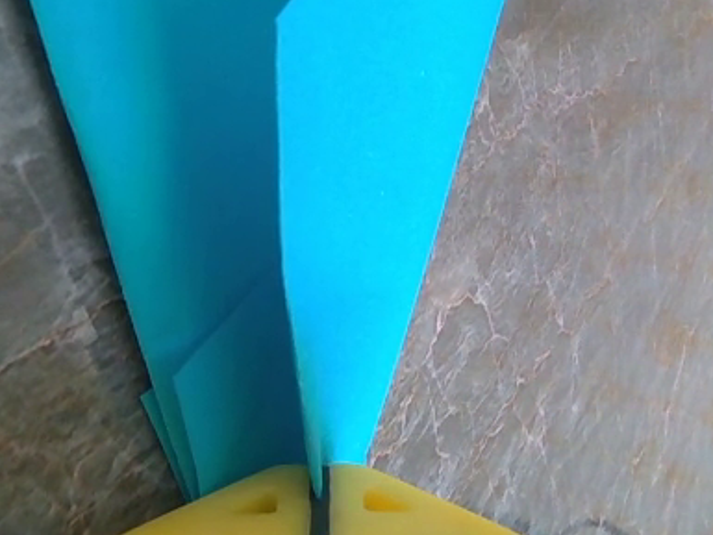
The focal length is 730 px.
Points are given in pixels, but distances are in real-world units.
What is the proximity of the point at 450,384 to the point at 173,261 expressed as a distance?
81 mm

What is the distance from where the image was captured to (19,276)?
0.213ft

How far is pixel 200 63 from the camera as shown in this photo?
0.064 meters

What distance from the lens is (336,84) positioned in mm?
62

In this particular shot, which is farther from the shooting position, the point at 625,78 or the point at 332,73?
the point at 625,78

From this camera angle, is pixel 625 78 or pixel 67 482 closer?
pixel 67 482

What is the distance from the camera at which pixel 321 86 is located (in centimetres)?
6.1

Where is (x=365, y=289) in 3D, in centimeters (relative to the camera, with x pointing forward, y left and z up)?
(7.8, -0.1, -0.2)

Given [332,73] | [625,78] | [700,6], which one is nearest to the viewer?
[332,73]

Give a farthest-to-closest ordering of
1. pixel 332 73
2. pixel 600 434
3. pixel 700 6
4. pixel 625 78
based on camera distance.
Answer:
pixel 700 6 > pixel 600 434 > pixel 625 78 > pixel 332 73

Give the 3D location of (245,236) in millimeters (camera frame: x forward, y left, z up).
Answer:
(73, 11, 3)

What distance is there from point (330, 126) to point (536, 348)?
0.123 metres

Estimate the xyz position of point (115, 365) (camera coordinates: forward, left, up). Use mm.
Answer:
(76, 25, -10)

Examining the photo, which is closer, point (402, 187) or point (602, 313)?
point (402, 187)

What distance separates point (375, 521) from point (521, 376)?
0.099 meters

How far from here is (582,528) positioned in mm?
225

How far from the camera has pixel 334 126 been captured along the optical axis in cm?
6.4

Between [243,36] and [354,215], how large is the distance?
2.0 cm

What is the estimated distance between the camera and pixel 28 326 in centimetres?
6.7

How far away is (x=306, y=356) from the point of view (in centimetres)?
7.5

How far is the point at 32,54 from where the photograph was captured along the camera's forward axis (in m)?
0.063

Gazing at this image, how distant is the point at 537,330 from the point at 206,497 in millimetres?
111
